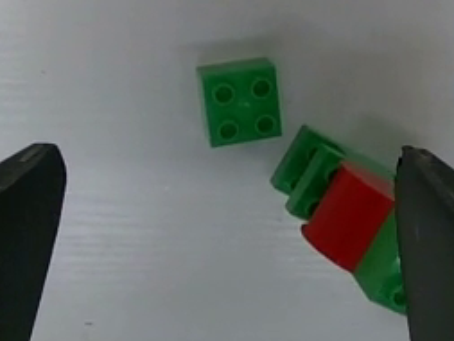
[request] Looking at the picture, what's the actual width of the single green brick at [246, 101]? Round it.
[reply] 0.03 m
